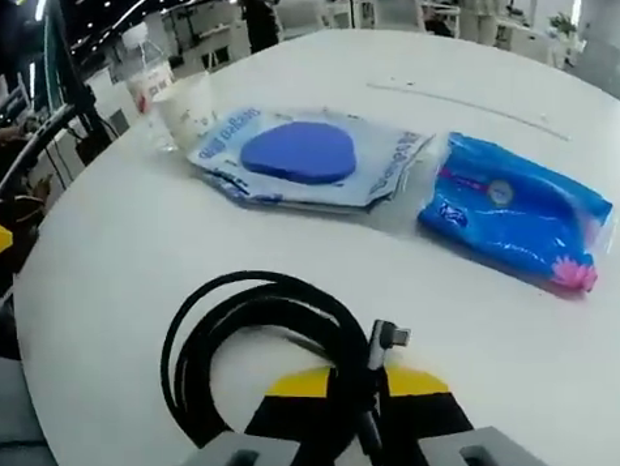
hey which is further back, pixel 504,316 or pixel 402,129 pixel 402,129
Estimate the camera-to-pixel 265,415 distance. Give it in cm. 7.3
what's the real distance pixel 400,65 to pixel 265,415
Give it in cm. 51.6
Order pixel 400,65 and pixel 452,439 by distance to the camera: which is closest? pixel 452,439
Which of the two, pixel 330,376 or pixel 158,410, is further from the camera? pixel 158,410
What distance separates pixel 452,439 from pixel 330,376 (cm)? 5.4
